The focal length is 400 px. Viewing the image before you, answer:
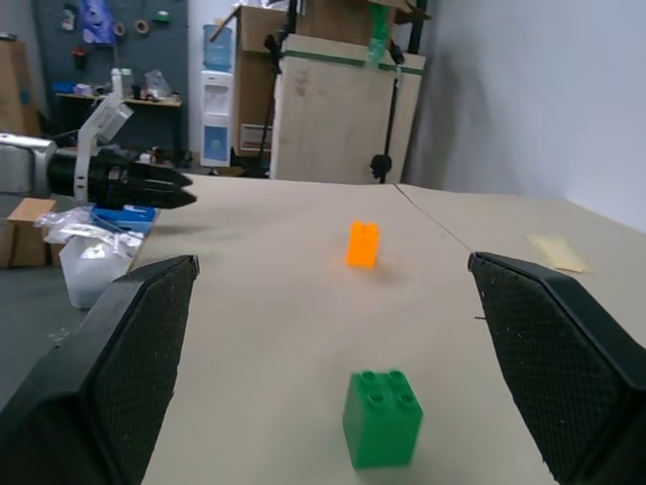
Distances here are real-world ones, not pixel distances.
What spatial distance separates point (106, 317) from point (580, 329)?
79mm

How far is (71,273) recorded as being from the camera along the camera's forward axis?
1253 mm

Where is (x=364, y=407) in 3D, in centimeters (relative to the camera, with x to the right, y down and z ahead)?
(2.5, 8.6, 20.3)

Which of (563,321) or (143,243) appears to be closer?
(563,321)

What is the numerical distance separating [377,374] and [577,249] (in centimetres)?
49.4

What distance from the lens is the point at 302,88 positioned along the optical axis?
120.8 cm

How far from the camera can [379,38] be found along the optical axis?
1200 millimetres

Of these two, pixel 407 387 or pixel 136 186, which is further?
pixel 136 186

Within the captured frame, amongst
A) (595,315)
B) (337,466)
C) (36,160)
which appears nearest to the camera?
(595,315)

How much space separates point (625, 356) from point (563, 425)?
1.7cm

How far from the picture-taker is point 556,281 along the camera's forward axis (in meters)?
0.075

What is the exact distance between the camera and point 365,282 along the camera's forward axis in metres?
0.401

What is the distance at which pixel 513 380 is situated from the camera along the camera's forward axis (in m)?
0.082

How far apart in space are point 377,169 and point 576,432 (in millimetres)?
1227

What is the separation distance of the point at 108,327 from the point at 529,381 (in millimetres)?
77

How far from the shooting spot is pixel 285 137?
1.246 metres

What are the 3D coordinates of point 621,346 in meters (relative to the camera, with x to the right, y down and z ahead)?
(0.047, 0.016, 0.061)

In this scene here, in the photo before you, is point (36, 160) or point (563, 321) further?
point (36, 160)

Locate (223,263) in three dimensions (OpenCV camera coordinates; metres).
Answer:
(-0.095, 0.023, 0.406)

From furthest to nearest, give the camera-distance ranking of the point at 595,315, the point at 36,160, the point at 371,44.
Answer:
the point at 371,44
the point at 36,160
the point at 595,315

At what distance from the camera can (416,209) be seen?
666 millimetres

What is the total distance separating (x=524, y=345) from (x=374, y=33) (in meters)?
1.298

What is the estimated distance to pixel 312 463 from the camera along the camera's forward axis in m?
0.207
